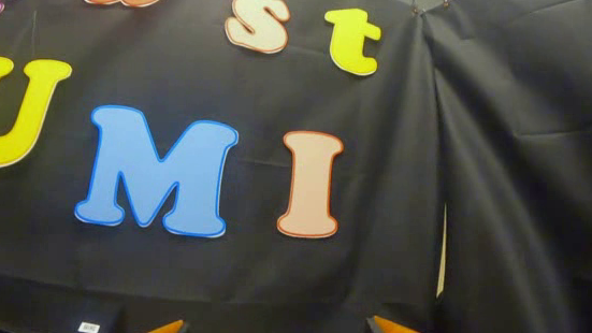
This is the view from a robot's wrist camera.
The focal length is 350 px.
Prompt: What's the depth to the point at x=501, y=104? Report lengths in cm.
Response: 83.5 centimetres

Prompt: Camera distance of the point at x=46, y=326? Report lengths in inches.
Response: 13.5 inches

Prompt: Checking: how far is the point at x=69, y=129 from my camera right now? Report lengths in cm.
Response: 65.1 centimetres

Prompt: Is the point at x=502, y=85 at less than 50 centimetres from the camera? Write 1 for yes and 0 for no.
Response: 0

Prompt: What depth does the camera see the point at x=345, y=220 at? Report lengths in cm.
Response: 85.9 centimetres

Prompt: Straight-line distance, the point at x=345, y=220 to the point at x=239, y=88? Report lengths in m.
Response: 0.460 metres

